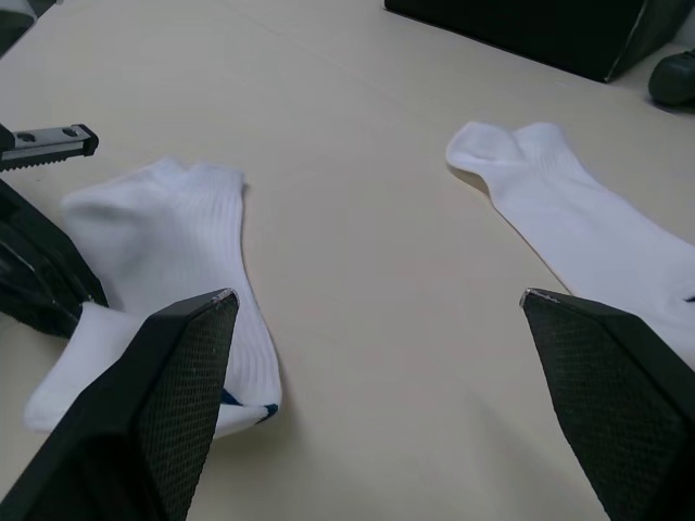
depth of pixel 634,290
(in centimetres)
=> 22.2 centimetres
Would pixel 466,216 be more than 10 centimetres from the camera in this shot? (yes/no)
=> yes
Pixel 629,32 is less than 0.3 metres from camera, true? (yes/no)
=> no
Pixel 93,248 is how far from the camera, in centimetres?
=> 22.0 centimetres
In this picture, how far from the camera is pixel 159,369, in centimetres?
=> 6.3 centimetres
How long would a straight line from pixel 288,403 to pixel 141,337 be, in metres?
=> 0.106 metres
